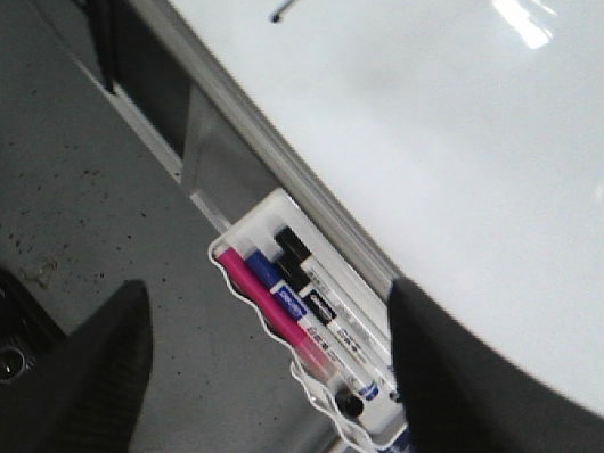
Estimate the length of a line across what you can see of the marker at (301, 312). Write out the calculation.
Actual span ≈ 14.1 cm
Edge pixels: (251, 254), (373, 397)
Span in the image = √((373 - 251)² + (397 - 254)²) = 188 px
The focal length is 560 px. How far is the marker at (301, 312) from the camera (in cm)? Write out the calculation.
Depth = focal length · actual span / span in the image = 560 · 14.1 / 188 = 42.0 cm
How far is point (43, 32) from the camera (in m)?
1.167
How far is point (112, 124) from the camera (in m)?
1.137
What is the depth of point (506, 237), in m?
0.260
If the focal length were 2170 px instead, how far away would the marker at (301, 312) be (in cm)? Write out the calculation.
Depth = focal length · actual span / span in the image = 2170 · 14.1 / 188 = 162.8 cm
